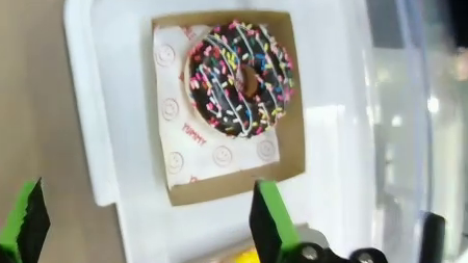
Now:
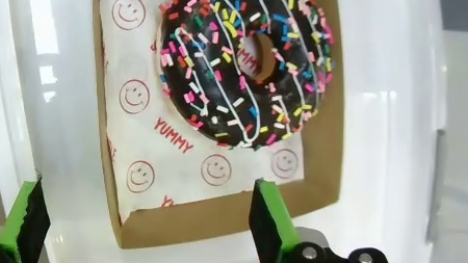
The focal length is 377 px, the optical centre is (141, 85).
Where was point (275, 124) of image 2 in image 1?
[260, 120]
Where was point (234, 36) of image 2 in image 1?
[234, 68]
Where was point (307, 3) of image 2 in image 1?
[276, 45]
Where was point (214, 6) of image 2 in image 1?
[222, 51]
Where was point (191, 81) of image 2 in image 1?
[211, 96]
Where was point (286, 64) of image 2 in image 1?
[264, 84]
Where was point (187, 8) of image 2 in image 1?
[206, 53]
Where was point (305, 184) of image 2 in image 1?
[280, 164]
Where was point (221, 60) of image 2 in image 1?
[227, 83]
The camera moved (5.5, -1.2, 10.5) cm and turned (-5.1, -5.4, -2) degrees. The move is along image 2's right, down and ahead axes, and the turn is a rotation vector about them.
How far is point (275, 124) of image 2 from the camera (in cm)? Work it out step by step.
In image 1: (260, 120)
Lens distortion: too large to triangulate
Depth by eye ≈ 17.1 cm
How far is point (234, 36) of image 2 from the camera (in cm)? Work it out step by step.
In image 1: (234, 68)
Lens distortion: small
Without the rotation = (234, 68) rotated by (5.1, 5.4, 2) degrees = (275, 37)
Disparity in x = 275 - 234 = 41 px
Pixels from centre = 275 - 141 = 134 px
Depth = (focal length × move right - pixels from centre × move ahead) / disparity = (377 × 5.5 - 134 × 10.5) / 41 = (2073.5 - 1407) / 41 = 666.5 / 41 = 16.3 cm
